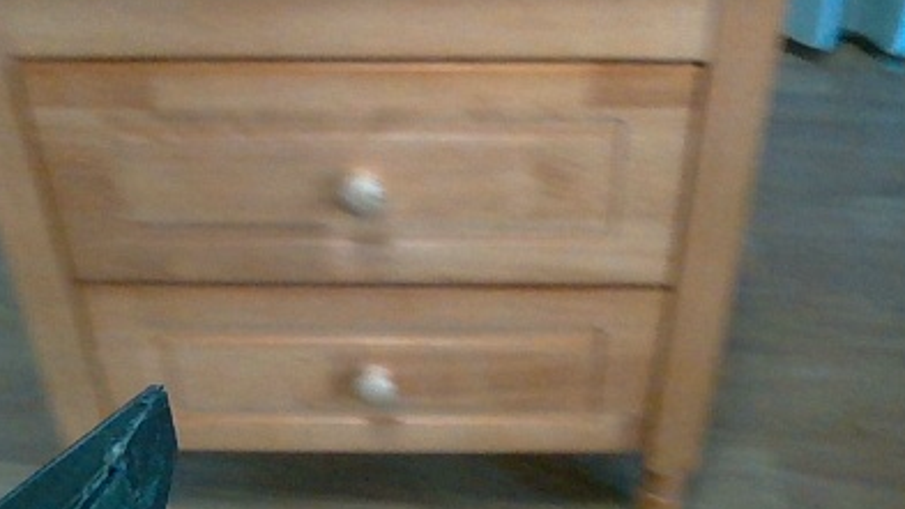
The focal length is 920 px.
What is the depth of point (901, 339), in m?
0.91
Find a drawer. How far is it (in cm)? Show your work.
Location: (196, 173)
Edge pixels: (47, 172), (680, 172)
Size in pixels = 680 − 47 = 633 px
Actual size ≈ 36.2 cm
Depth = focal length × actual size / size in pixels = 920 × 36.2 / 633 = 52.6 cm
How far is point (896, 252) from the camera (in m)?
1.05
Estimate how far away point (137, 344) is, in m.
0.59
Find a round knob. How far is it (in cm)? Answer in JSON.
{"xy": [360, 192], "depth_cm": 52.0}
